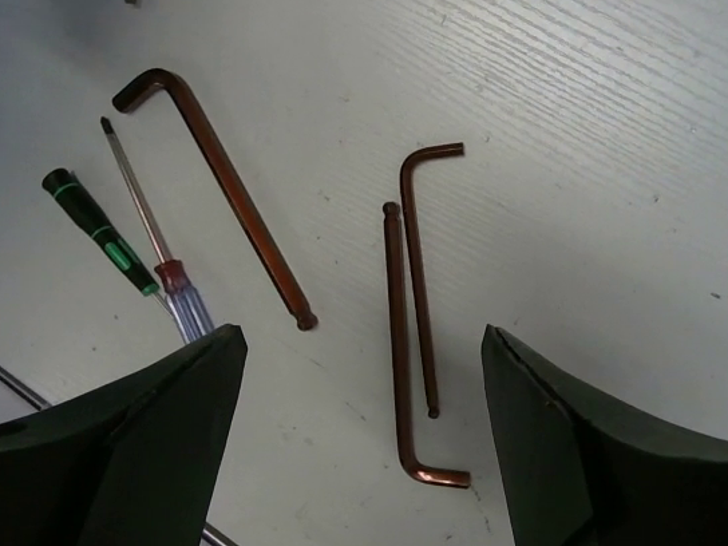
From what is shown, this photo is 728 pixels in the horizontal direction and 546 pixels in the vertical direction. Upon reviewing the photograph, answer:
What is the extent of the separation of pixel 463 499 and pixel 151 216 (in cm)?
25.5

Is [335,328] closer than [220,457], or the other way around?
[220,457]

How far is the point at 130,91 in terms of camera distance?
314mm

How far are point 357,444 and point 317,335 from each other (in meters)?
0.071

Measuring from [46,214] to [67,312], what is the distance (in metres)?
0.069

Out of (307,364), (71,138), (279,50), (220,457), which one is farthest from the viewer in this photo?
(71,138)

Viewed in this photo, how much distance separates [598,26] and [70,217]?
1.057 feet

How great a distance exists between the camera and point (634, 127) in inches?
9.04

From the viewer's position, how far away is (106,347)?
370 millimetres

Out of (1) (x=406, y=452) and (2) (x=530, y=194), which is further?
(1) (x=406, y=452)

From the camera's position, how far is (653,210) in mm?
233

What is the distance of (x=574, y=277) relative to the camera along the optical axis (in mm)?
251

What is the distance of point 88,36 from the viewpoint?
1.064ft

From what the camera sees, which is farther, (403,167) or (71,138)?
(71,138)

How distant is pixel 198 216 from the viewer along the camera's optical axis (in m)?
0.321

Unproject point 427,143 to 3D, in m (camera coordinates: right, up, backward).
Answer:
(0.032, 0.065, -0.264)

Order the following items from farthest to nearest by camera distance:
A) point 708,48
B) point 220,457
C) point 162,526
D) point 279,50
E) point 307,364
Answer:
point 307,364 → point 279,50 → point 708,48 → point 220,457 → point 162,526

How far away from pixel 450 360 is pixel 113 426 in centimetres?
21.9

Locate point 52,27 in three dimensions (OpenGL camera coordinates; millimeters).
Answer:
(-193, 153, -332)

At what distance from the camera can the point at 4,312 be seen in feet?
1.312

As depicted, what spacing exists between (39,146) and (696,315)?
403mm

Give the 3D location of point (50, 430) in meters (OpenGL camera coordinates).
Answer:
(-0.045, -0.023, -0.076)

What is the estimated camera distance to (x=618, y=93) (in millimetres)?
229
